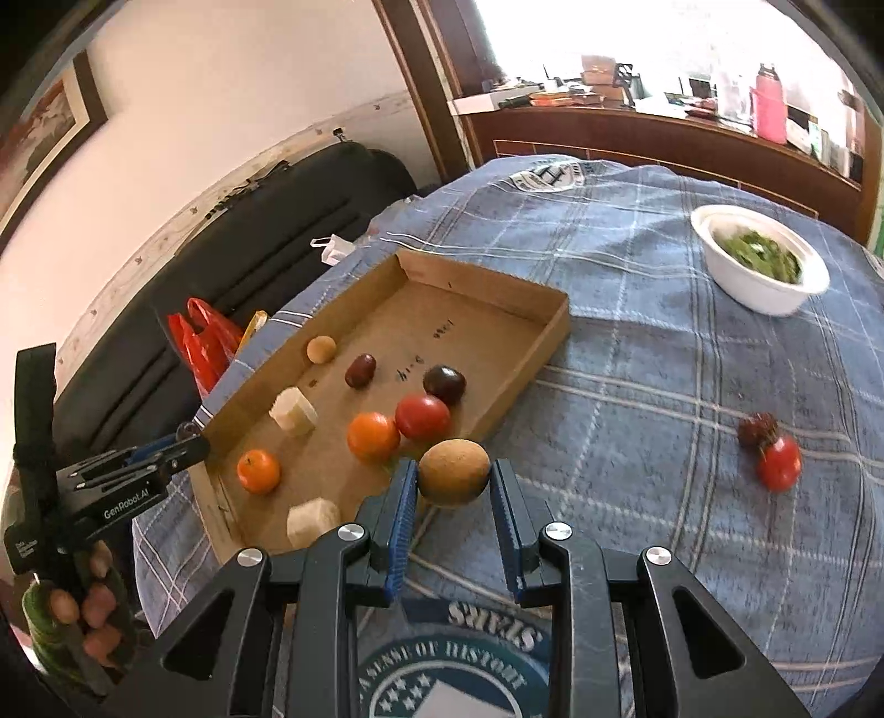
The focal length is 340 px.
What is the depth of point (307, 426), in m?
0.26
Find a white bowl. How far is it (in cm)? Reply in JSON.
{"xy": [716, 222], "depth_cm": 23.2}
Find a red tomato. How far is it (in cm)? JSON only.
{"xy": [421, 415], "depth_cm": 20.8}
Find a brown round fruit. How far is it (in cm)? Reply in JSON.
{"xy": [443, 382], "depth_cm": 22.7}
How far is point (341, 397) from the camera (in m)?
0.28
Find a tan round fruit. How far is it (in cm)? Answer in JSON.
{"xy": [452, 472], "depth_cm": 11.2}
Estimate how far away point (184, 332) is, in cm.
78.3
